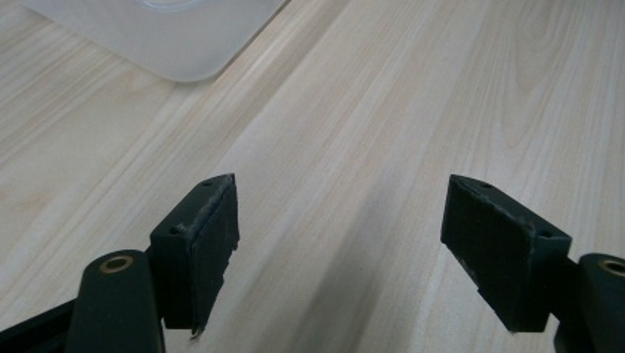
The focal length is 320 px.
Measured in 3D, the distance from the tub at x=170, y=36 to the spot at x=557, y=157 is 21.6 centimeters.
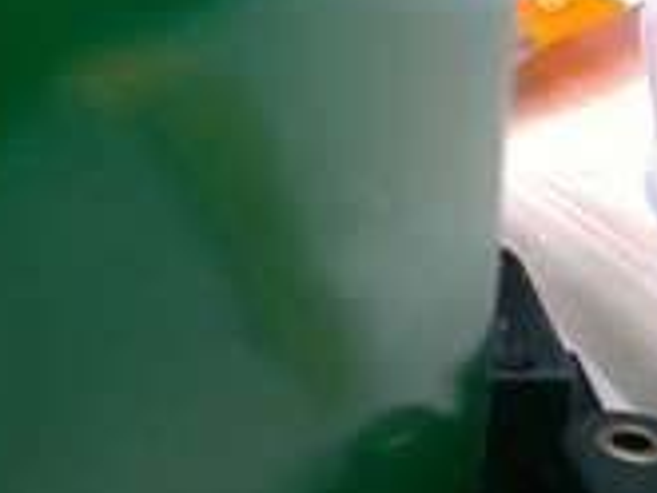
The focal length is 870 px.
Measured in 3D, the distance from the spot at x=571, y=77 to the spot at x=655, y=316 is 15.0 centimeters.
